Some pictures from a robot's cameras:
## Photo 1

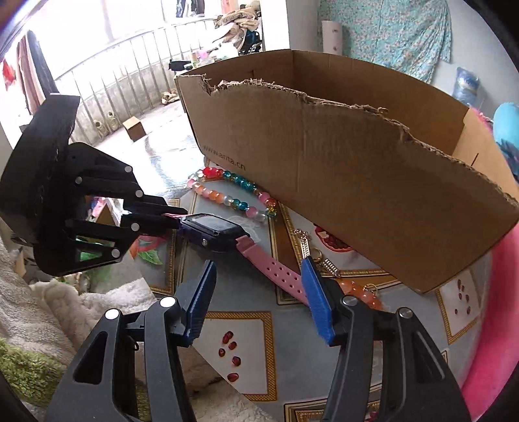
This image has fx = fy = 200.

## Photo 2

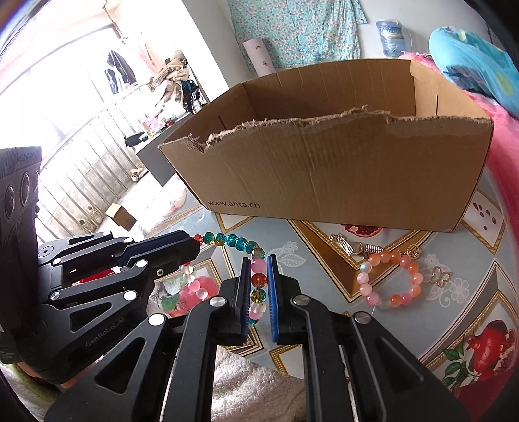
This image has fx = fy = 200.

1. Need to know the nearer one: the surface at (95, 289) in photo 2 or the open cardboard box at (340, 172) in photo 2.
surface at (95, 289) in photo 2
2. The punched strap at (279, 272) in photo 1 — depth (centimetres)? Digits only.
13.9
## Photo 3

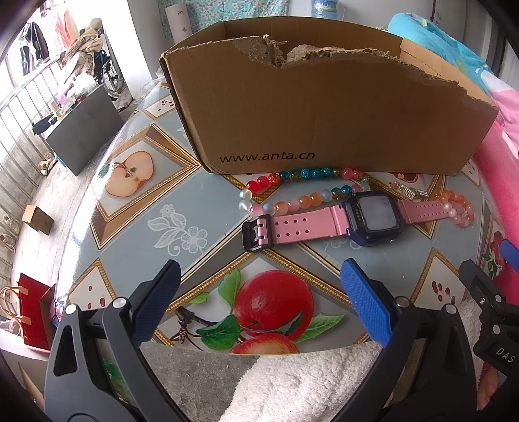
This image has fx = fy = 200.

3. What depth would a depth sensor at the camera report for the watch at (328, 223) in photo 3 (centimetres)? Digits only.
13.2
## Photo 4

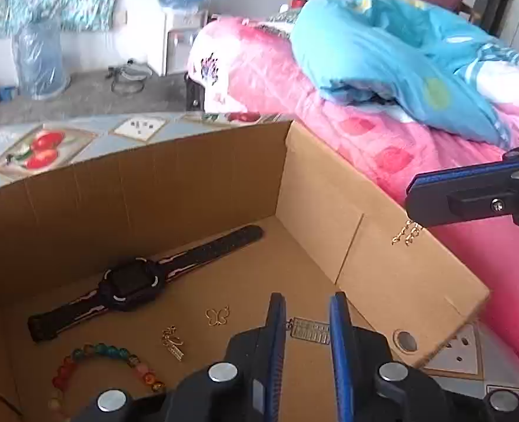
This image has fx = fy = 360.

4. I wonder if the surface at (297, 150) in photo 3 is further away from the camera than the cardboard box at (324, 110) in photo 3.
Yes.
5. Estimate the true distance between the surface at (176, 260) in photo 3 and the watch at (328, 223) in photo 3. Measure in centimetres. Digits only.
11.3
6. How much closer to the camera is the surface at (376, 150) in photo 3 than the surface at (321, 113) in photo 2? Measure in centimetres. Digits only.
15.5
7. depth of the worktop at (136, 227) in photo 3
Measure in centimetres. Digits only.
15.1
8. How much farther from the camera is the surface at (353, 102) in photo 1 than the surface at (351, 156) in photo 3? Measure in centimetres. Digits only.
9.9
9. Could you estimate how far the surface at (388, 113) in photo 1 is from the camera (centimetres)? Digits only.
21.7
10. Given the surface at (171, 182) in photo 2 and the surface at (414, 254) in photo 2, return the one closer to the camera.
surface at (414, 254) in photo 2
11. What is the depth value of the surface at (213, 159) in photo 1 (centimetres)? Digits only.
23.3
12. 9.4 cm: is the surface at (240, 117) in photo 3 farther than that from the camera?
Yes.
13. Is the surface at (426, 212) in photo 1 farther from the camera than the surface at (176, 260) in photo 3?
No.
